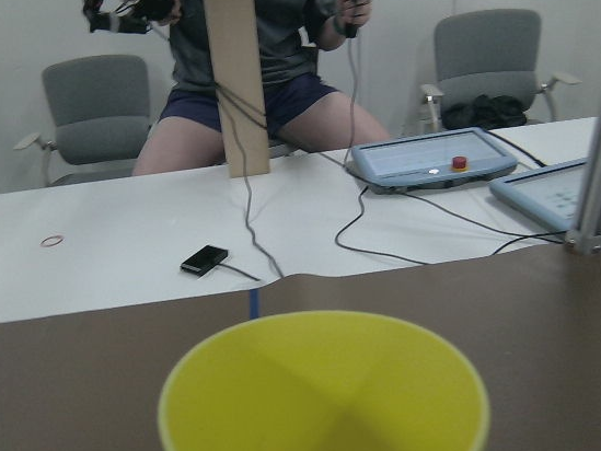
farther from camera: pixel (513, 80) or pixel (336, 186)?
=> Pixel (513, 80).
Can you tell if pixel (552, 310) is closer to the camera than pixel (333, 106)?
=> Yes.
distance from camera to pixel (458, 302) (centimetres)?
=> Approximately 52.3 cm.
